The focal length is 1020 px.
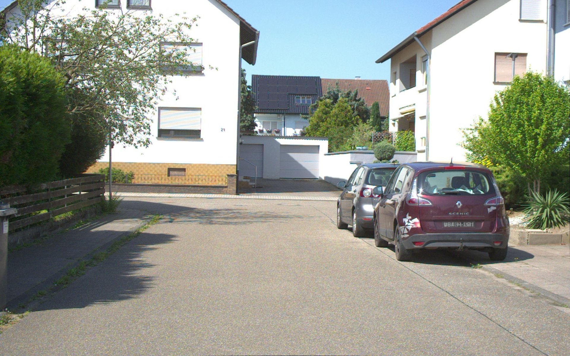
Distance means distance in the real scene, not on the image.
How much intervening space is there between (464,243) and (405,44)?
113 feet

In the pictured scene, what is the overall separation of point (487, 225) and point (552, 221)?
4.70 meters

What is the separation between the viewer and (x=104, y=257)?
619 inches

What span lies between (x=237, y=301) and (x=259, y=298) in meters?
0.33

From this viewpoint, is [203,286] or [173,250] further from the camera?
[173,250]

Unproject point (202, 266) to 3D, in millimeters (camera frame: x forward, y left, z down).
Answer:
(14611, 1164, 1314)

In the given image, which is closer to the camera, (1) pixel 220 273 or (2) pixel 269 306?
(2) pixel 269 306

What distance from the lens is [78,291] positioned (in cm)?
1192

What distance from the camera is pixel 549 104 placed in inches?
801

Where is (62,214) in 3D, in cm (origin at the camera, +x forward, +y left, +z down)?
(2113, 458, 84)

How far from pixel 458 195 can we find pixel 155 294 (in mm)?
6170

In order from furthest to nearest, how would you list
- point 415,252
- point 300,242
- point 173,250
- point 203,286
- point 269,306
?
point 300,242 > point 173,250 > point 415,252 > point 203,286 > point 269,306

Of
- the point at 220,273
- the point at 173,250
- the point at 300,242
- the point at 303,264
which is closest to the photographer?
the point at 220,273

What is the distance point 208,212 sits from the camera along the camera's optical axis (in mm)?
28912

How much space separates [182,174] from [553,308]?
110ft

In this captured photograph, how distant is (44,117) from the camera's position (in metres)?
17.5

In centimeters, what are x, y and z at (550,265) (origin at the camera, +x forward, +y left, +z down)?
(1560, -410, 140)

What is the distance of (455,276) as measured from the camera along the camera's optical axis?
14.3 metres

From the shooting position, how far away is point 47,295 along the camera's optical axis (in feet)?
37.5

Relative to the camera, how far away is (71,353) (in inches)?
318

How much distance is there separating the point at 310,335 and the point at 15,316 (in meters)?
2.90

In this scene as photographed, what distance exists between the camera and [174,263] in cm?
1505

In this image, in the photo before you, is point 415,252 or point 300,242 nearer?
point 415,252
